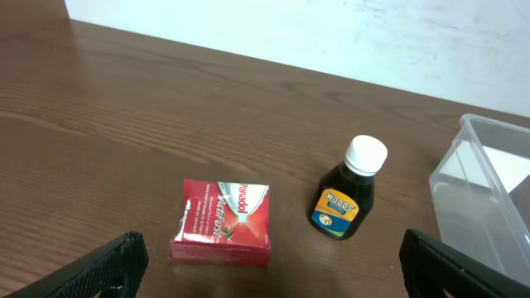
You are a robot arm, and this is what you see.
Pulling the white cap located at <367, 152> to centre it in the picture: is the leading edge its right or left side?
Left.

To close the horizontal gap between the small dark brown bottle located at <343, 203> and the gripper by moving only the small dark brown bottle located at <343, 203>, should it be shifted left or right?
Left.

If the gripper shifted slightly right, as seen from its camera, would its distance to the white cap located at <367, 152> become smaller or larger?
Smaller.

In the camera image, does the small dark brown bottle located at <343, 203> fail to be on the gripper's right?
No.

